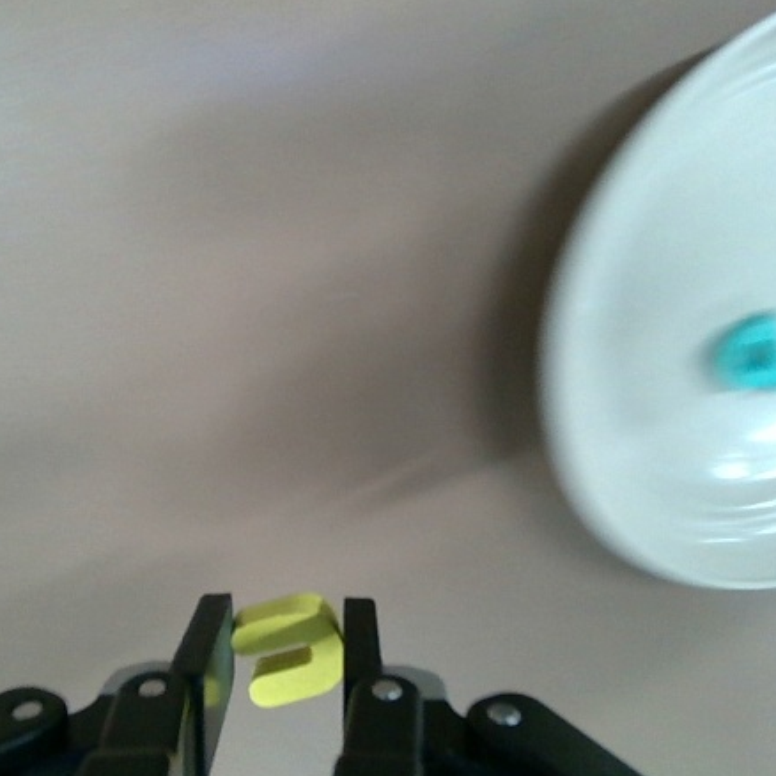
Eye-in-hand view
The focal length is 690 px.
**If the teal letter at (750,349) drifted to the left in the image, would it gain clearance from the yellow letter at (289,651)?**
no

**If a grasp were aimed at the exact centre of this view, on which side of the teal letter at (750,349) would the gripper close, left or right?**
left

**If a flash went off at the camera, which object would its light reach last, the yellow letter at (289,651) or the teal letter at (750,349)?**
the teal letter

